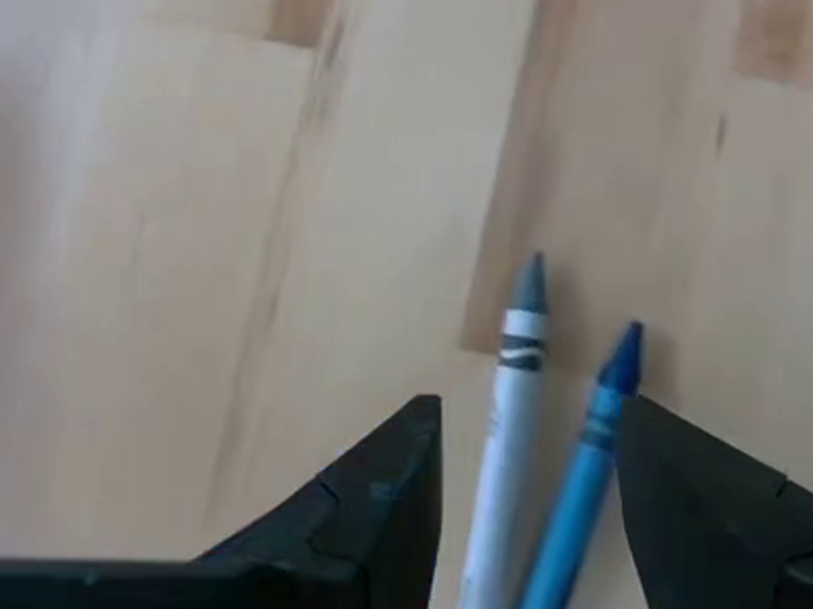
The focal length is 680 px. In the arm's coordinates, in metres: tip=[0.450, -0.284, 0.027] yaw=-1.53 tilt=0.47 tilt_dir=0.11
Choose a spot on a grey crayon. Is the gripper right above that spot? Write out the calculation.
Grey crayon: at (503, 477)
Spot straight below the gripper: (531, 423)
Error right in the image ≈ -0.005 m
Error up in the image ≈ -0.011 m
Image right, in the arm's axes = (cos(yaw), sin(yaw)) = (cos(-1.53), sin(-1.53)) = (0.041, -0.999)
Image up, in the arm's axes = (-sin(yaw), cos(yaw)) = (0.999, 0.041)
Move = error right × image right + error up × image up = -0.005 × (0.041, -0.999) + (-0.011) × (0.999, 0.041) = (-0.011, 0.005) m
Target = tip + move = (0.450, -0.284) + (-0.011, 0.005) = (0.439, -0.279) m
Length of the move = √((-0.011)² + 0.005²) = 0.012 m
Lined up (within 0.02 m)? 0.012 < 0.02, so yes
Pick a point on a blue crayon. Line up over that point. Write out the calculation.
Blue crayon: at (580, 479)
Spot straight below the gripper: (531, 423)
Error right in the image ≈ 0.010 m
Error up in the image ≈ -0.011 m
Image right, in the arm's axes = (cos(yaw), sin(yaw)) = (cos(-1.53), sin(-1.53)) = (0.041, -0.999)
Image up, in the arm's axes = (-sin(yaw), cos(yaw)) = (0.999, 0.041)
Move = error right × image right + error up × image up = 0.010 × (0.041, -0.999) + (-0.011) × (0.999, 0.041) = (-0.011, -0.010) m
Target = tip + move = (0.450, -0.284) + (-0.011, -0.010) = (0.439, -0.294) m
Length of the move = √((-0.011)² + (-0.010)²) = 0.015 m
Lined up to begin with (within 0.02 m)? 0.015 < 0.02, so yes
